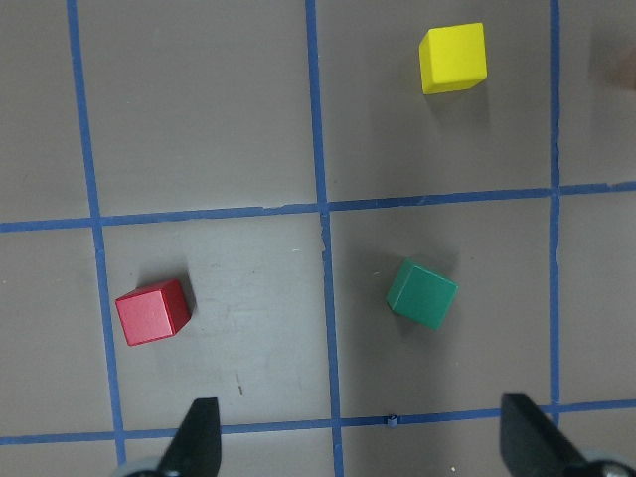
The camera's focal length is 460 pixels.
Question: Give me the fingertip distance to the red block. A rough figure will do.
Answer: 33 cm

